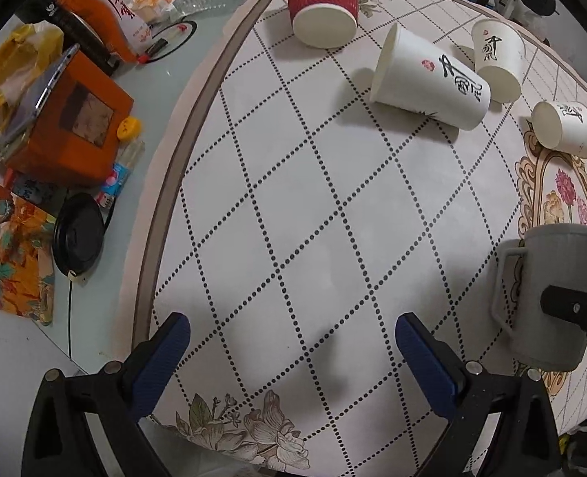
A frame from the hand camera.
Not the pixel distance, the real one: how far is pixel <423, 268> from pixel <483, 334>? Use a full sentence.
A straight line from pixel <423, 268> to pixel <483, 334> would be 3 inches long.

Which is at less depth: pixel <191, 41> or the handle at pixel <499, 283>? Use a full sentence.
Between pixel <191, 41> and the handle at pixel <499, 283>, the one more in the foreground is the handle at pixel <499, 283>.

Find the depth of pixel <188, 254>. Use a full sentence.
The photo places pixel <188, 254> at a depth of 7 inches.

What is the depth value of pixel <423, 268>? Use a full sentence.
From the viewpoint of this photo, pixel <423, 268> is 6 inches away.

Check: pixel <155, 91> nearer than 20 inches to camera?
yes

In this photo, does pixel <348, 381> lie less than 4 inches from the point the shot was taken from?
no

Report the depth value at pixel <483, 334>. Use a full sentence.
Pixel <483, 334> appears at a camera distance of 6 inches.

